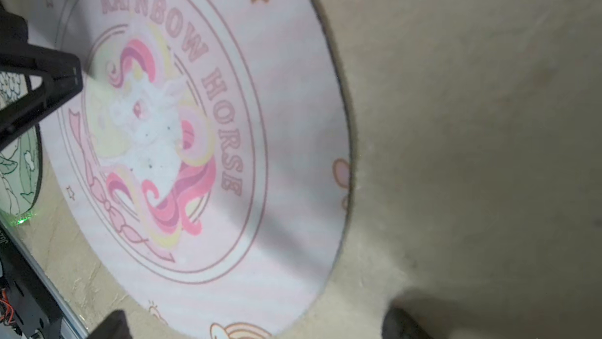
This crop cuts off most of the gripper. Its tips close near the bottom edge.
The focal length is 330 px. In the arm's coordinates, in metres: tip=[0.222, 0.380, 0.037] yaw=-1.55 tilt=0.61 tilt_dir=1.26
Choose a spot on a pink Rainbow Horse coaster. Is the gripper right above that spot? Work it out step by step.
Pink Rainbow Horse coaster: at (199, 120)
Spot straight below the gripper: (297, 285)
Offset right in the image: about -0.041 m
Offset up in the image: about 0.051 m
Image right, in the arm's axes = (cos(yaw), sin(yaw)) = (cos(-1.55), sin(-1.55)) = (0.021, -1.000)
Image up, in the arm's axes = (-sin(yaw), cos(yaw)) = (1.000, 0.021)
Move = offset right * image right + offset up * image up = -0.041 * (0.021, -1.000) + 0.051 * (1.000, 0.021) = (0.050, 0.042) m
Target = tip + move = (0.222, 0.380) + (0.050, 0.042) = (0.272, 0.422) m
Distance to move = sqrt(0.050^2 + 0.042^2) = 0.065 m
Lined up (within 0.02 m)? 0.065 >= 0.02, so no
